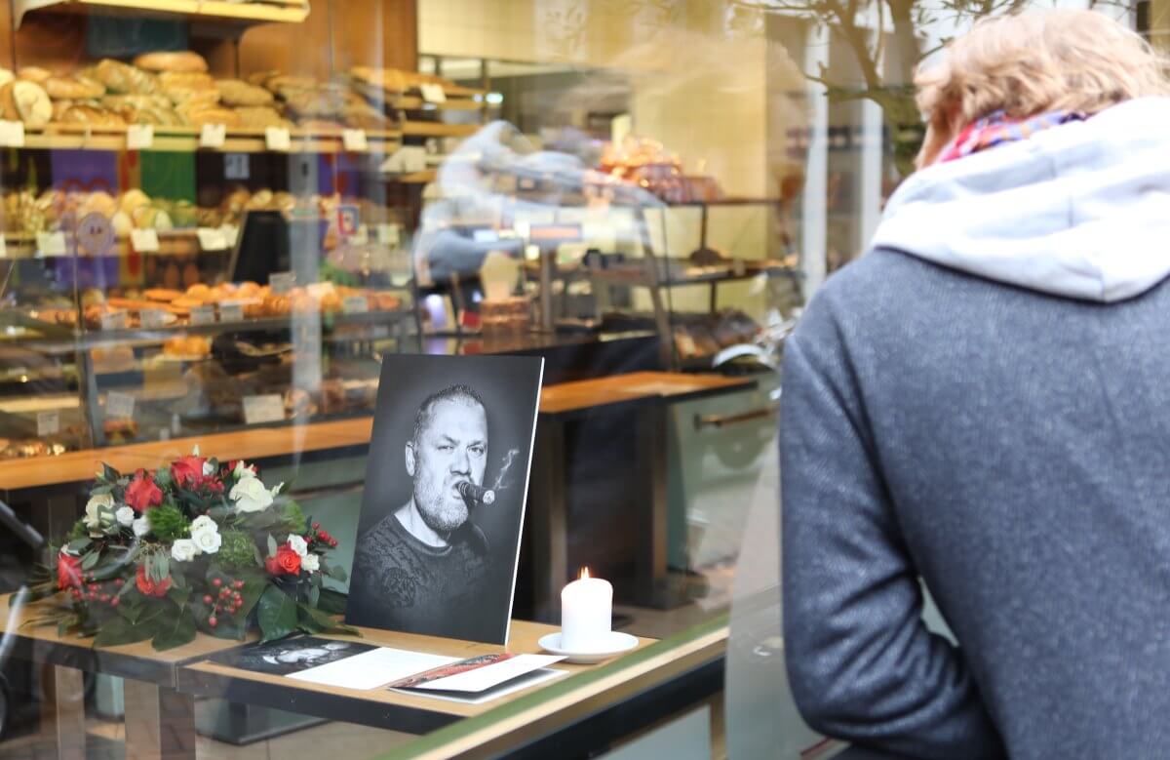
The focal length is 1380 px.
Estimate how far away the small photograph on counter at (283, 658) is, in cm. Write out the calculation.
Opposite edges: (209, 661), (376, 646)
Actual span ~ 21.0 cm
Span in pixels = sqrt((376 - 209)**2 + (661 - 646)**2) = 168 px
Depth = focal length * actual span / span in pixels = 1380 * 21.0 / 168 = 172.5 cm
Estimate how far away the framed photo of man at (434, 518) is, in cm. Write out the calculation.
Opposite edges: (463, 356), (426, 636)
Actual span ~ 37.3 cm
Span in pixels = sqrt((463 - 426)**2 + (636 - 356)**2) = 282 px
Depth = focal length * actual span / span in pixels = 1380 * 37.3 / 282 = 182.5 cm
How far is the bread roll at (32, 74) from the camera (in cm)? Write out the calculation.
Opposite edges: (18, 69), (50, 77)
Actual span ~ 10.4 cm
Span in pixels = sqrt((50 - 18)**2 + (77 - 69)**2) = 33 px
Depth = focal length * actual span / span in pixels = 1380 * 10.4 / 33 = 434.9 cm
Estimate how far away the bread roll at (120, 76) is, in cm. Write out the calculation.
Opposite edges: (90, 71), (159, 88)
Actual span ~ 23.8 cm
Span in pixels = sqrt((159 - 90)**2 + (88 - 71)**2) = 71 px
Depth = focal length * actual span / span in pixels = 1380 * 23.8 / 71 = 462.6 cm
